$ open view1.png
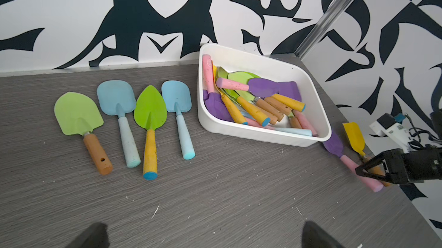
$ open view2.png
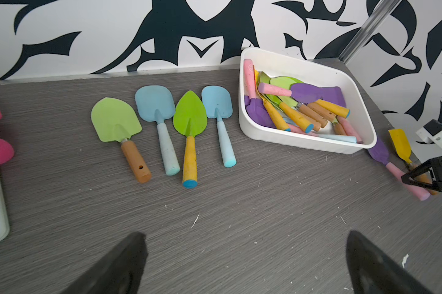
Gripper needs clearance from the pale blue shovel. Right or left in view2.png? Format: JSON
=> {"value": "right"}
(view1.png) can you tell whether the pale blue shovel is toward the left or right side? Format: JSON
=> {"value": "left"}
